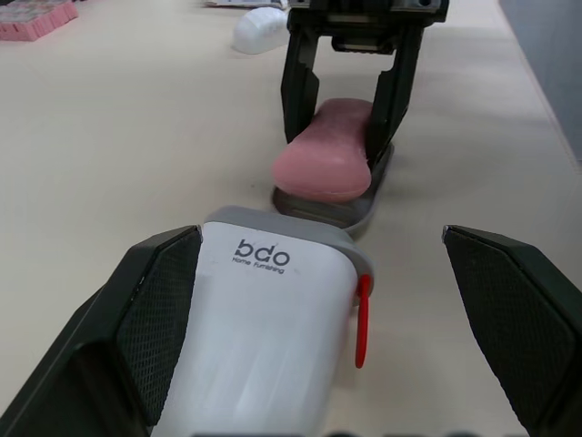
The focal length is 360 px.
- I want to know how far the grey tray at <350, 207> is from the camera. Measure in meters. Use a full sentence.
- The grey tray at <350, 207> has a depth from the camera of 0.180 m.
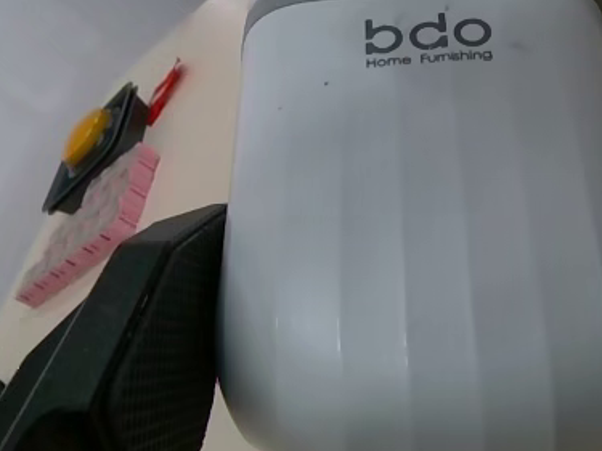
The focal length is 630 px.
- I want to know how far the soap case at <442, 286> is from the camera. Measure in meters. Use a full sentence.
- The soap case at <442, 286> has a depth from the camera of 0.073 m.
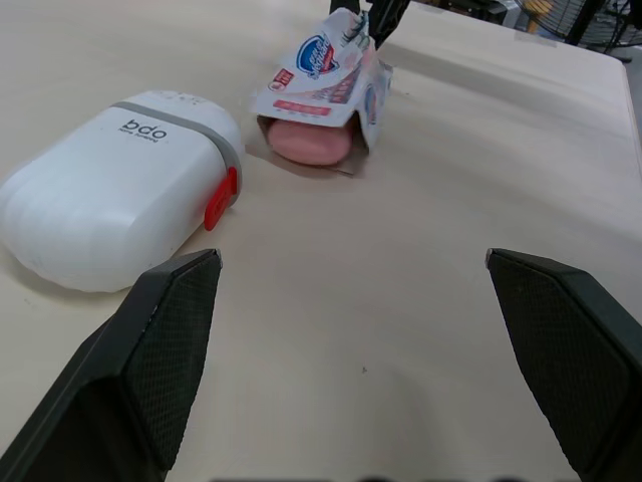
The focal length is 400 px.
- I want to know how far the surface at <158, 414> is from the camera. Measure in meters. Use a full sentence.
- The surface at <158, 414> has a depth from the camera of 0.065 m.
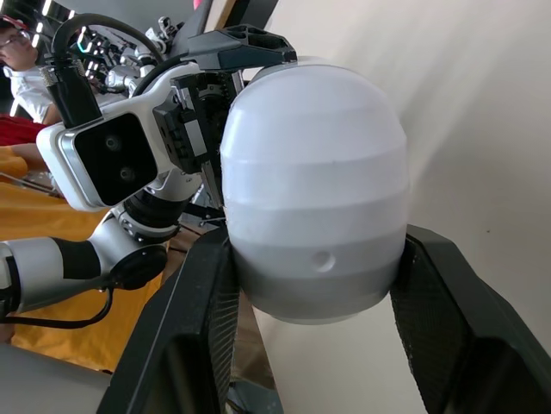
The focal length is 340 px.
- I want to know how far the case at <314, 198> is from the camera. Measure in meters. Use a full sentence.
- The case at <314, 198> has a depth from the camera of 0.069 m.
